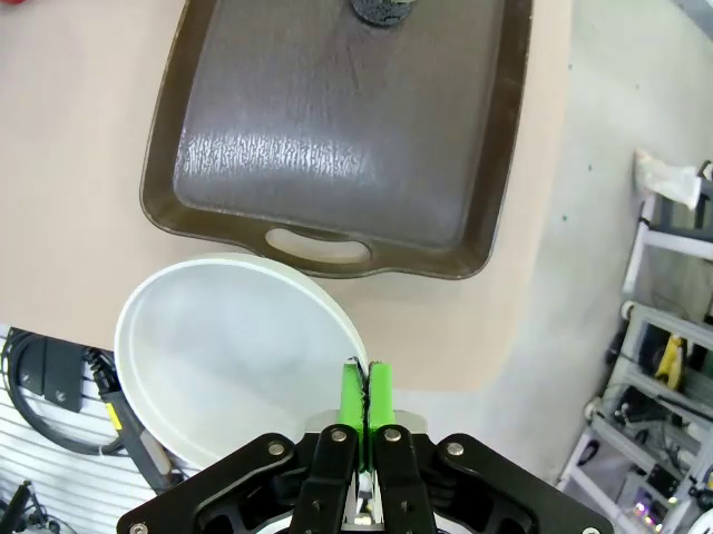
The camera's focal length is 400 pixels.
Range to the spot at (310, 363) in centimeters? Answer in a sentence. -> The camera is 18.2 centimeters from the spot at (310, 363).
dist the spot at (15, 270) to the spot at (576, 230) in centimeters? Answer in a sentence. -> My estimate is 138.1 centimeters.
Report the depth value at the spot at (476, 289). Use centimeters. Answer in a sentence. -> Its depth is about 36.2 centimeters.
